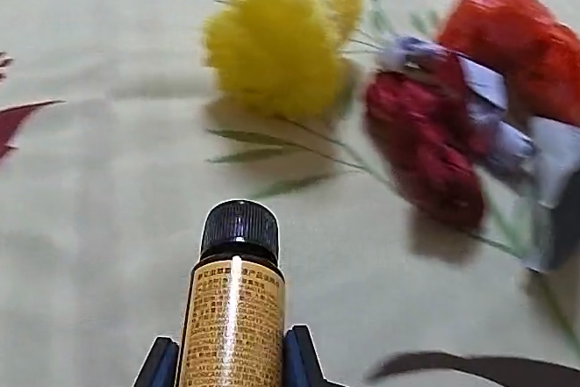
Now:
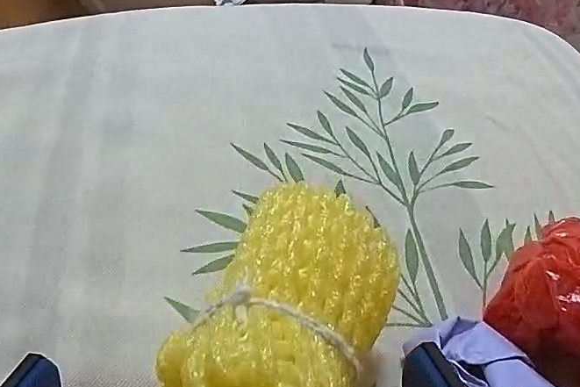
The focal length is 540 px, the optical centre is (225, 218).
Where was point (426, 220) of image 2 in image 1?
[386, 6]
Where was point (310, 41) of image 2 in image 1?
out of view
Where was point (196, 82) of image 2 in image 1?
out of view
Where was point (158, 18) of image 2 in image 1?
out of view
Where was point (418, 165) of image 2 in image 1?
out of view
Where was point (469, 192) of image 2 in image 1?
out of view
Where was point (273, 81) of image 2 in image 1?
out of view
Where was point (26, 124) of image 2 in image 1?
out of view
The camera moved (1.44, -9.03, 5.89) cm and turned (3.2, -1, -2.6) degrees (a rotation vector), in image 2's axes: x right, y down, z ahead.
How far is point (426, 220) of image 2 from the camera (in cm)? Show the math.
Same point in image 1: (386, 6)
Lens distortion: too large to triangulate
Estimated depth ~ 19.5 cm
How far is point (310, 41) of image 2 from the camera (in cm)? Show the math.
Same point in image 1: out of view, so can't triangulate
Estimated depth ~ 28.9 cm
